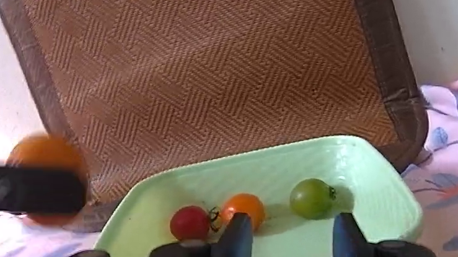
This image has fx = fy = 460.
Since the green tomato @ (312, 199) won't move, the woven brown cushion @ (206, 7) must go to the right in the image to meet it.
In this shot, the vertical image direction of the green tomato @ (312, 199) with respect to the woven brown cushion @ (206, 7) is down.
